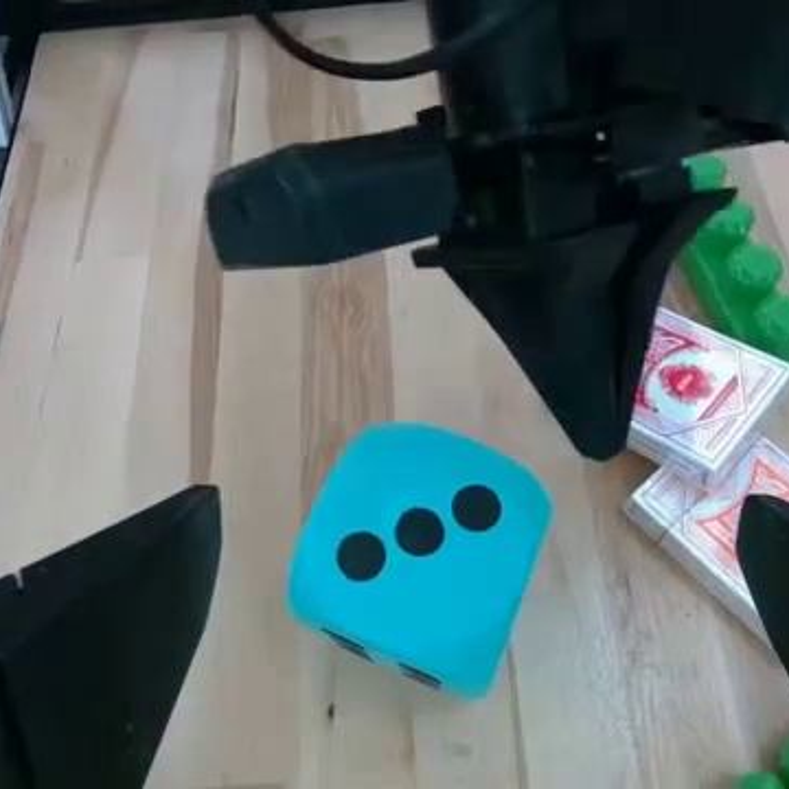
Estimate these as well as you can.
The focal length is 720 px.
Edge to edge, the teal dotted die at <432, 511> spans 7.7 cm.
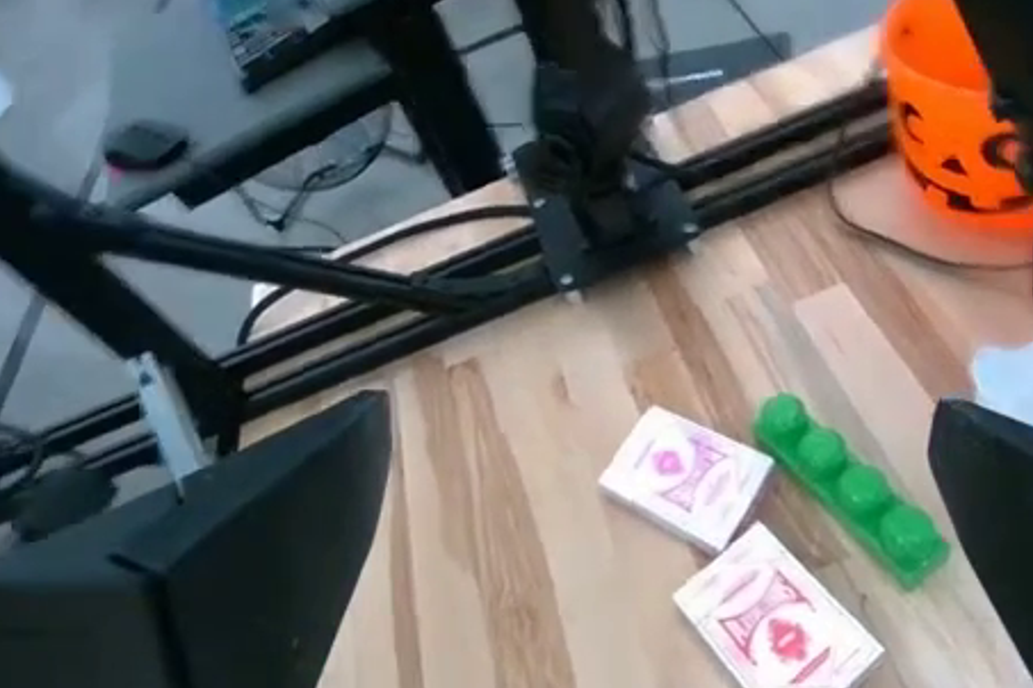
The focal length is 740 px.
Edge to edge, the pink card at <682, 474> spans 9.1 cm.
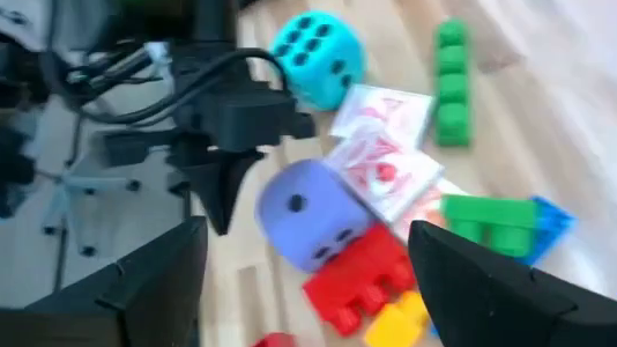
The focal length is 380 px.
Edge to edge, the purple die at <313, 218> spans 7.9 cm.
